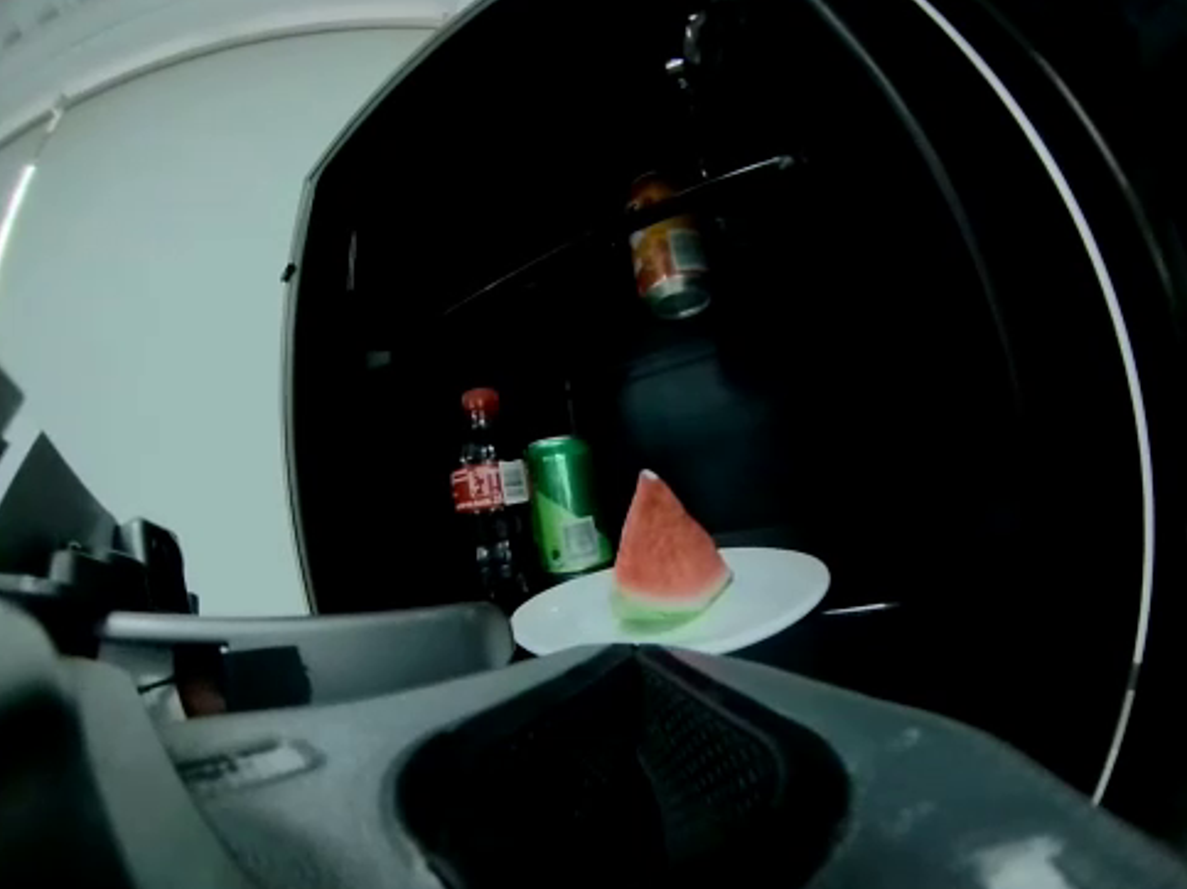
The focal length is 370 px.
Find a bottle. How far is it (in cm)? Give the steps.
Location: (492, 494)
Edge pixels: (456, 502), (529, 496)
Apparent size = √((529 - 456)² + (502 - 496)²) = 73 px
True size ≈ 5.3 cm
Depth = focal length × true size / apparent size = 370 × 5.3 / 73 = 26.9 cm
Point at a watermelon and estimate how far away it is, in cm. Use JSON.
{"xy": [689, 556], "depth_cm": 17.6}
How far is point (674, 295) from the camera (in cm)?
26.6
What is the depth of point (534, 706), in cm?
6.9
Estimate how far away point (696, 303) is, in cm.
27.8
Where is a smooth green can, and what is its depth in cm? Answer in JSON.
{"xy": [568, 534], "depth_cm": 28.8}
